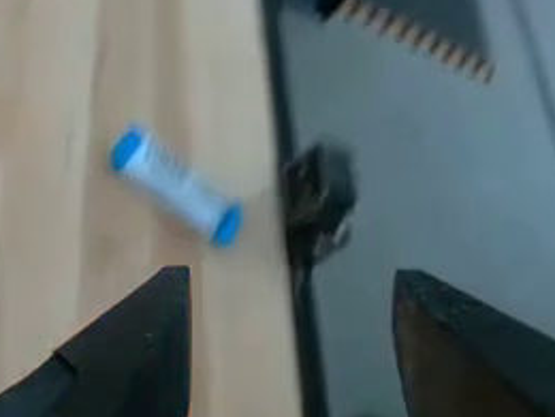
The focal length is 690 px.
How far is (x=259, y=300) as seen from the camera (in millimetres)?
444

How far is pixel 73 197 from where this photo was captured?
15.93 inches

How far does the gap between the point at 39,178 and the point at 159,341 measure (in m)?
0.345

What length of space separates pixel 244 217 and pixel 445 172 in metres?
1.643

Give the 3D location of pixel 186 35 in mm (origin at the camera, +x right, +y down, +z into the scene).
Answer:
(-69, -131, 515)

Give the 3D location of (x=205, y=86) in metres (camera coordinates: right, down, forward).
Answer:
(-0.053, -0.090, 0.502)

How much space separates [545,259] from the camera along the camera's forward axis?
2.088m

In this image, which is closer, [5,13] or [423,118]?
[5,13]

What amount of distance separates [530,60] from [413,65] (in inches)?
25.93

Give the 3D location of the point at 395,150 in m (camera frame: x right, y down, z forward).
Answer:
(0.326, -0.163, 1.951)

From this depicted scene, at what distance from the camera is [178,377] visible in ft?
0.297

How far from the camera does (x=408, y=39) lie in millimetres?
2235

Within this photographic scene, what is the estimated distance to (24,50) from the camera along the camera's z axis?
16.98 inches

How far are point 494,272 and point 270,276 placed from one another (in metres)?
1.601

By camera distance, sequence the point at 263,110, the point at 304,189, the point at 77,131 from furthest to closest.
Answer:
the point at 263,110, the point at 304,189, the point at 77,131

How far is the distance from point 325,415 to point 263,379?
4.7 cm

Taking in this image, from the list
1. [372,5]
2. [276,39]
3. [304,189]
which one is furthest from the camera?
[372,5]

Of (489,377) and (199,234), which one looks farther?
(199,234)

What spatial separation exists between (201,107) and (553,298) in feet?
5.861

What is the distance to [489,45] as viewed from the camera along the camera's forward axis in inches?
98.23

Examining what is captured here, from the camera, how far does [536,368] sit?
75 mm

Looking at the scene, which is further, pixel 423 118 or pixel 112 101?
pixel 423 118

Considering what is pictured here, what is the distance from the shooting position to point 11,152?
15.54 inches
